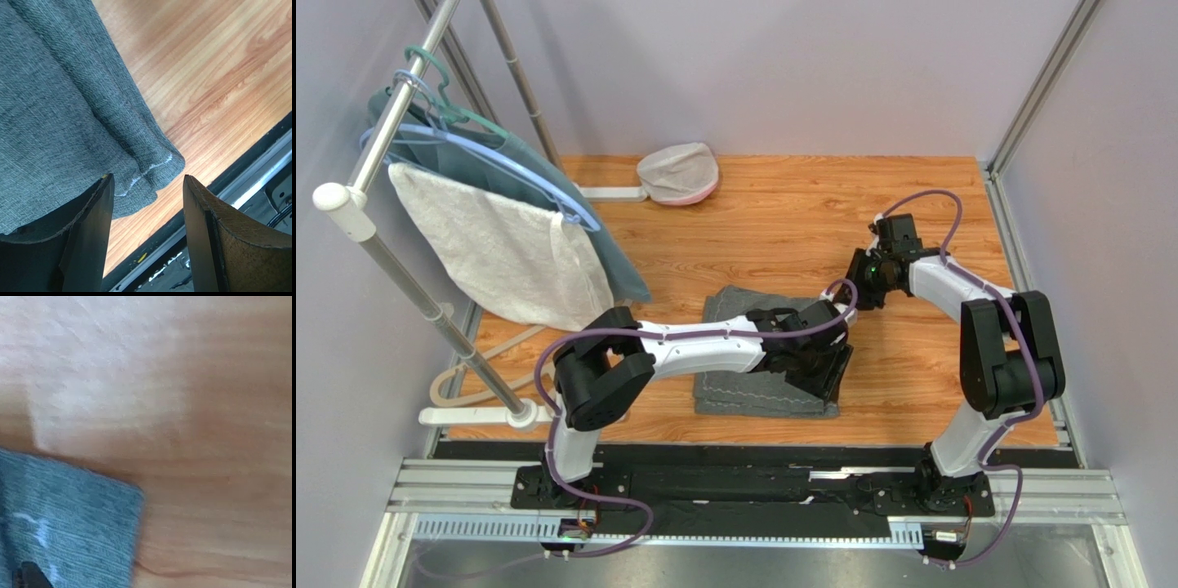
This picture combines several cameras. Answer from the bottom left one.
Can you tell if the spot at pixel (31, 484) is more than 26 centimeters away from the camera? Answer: No
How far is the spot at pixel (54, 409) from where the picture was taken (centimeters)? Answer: About 16.0 centimeters
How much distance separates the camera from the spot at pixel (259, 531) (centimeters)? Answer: About 15.8 centimeters
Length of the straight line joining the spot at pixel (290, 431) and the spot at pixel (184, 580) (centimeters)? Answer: About 4.9 centimeters
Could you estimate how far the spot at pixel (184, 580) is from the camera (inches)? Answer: About 6.7 inches
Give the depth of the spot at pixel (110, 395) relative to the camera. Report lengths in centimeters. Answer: About 15.3 centimeters
